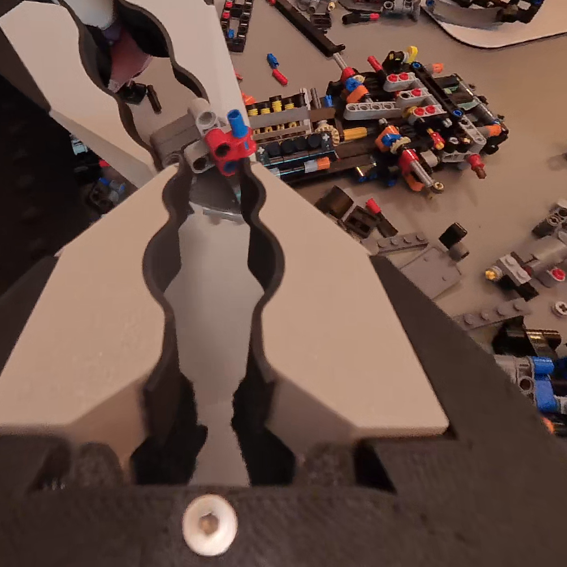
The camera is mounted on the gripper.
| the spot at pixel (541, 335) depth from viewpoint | 24.5 cm |
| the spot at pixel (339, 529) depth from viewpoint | 5.6 cm |
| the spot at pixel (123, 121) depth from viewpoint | 15.4 cm |
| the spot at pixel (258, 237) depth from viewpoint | 10.4 cm |
